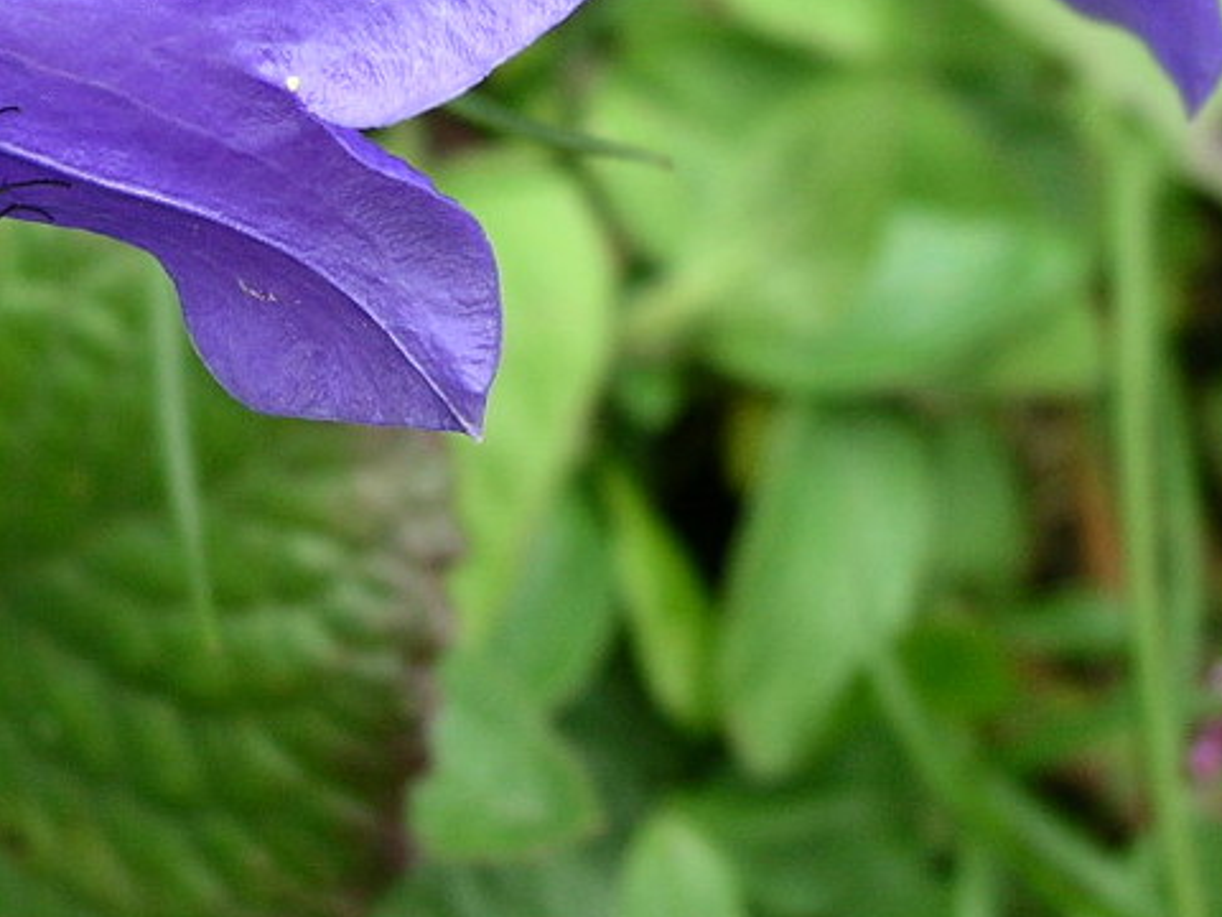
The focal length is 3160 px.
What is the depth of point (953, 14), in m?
0.160
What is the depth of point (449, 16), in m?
0.087
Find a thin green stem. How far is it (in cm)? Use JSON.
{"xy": [182, 467], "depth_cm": 10.7}
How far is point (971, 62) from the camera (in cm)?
16.1
